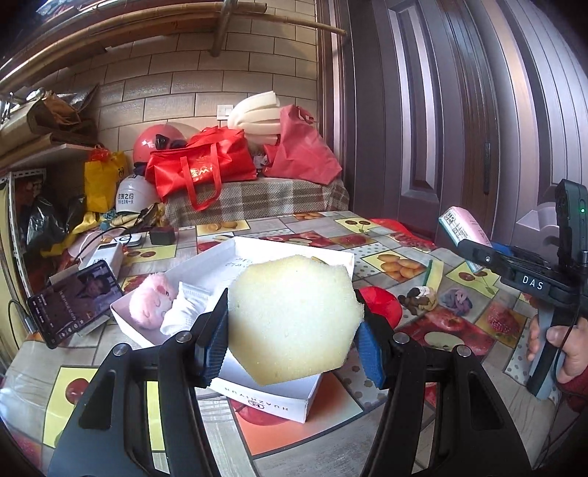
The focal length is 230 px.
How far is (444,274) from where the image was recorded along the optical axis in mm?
378

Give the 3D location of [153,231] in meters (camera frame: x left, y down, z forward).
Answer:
(0.363, -0.024, 0.521)

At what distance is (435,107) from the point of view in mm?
631

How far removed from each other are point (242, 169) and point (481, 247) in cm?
78.8

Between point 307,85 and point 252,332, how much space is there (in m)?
1.368

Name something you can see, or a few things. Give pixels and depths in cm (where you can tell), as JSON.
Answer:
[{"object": "brown door", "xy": [459, 121], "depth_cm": 53.5}, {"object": "phone", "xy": [77, 297]}, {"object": "pale yellow hexagonal sponge", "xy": [294, 317], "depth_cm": 9.2}, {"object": "pink plush", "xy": [151, 305], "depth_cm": 21.9}, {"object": "white power bank", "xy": [105, 255]}, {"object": "red plush ball", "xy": [382, 305], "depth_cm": 23.7}]

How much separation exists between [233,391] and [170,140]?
92.1 cm

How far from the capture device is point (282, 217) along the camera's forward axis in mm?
737

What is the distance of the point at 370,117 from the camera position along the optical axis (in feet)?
2.865

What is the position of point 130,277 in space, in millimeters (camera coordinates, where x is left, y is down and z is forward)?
(311, 73, 356)

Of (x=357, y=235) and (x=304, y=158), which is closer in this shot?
(x=357, y=235)

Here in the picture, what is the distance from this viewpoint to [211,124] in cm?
97.9

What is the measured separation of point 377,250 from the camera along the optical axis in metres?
0.504

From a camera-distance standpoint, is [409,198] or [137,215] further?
[409,198]

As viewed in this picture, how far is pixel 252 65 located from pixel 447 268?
1265mm

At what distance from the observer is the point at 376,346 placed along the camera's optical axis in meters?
0.072

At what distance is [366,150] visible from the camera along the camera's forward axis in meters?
0.912

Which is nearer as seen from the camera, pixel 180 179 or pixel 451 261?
pixel 451 261
